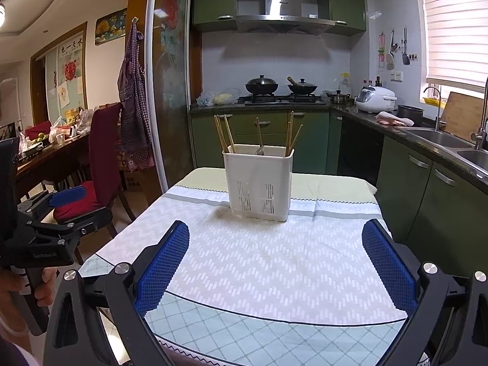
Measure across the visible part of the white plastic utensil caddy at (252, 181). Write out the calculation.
True size ≈ 13.8 cm
Opposite edges: (226, 180), (290, 184)
Apparent size = √((290 − 226)² + (184 − 180)²) = 64 px
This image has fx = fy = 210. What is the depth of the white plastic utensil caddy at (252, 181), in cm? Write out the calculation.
Distance = focal length × true size / apparent size = 210 × 13.8 / 64 = 45.3 cm
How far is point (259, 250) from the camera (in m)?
0.388
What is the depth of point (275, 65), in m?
2.204
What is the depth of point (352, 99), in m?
2.193
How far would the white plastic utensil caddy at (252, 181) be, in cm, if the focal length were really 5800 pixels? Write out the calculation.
Distance = focal length × true size / apparent size = 5800 × 13.8 / 64 = 1250.6 cm
